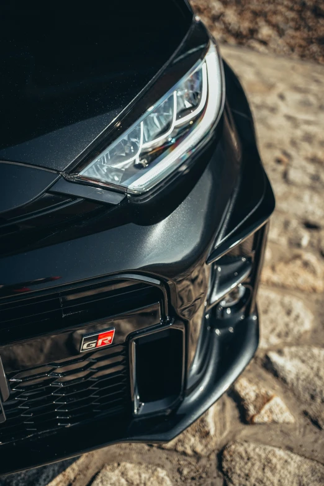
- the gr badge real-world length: 9 centimeters
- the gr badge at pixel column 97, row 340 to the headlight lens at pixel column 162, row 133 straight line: 55 centimeters
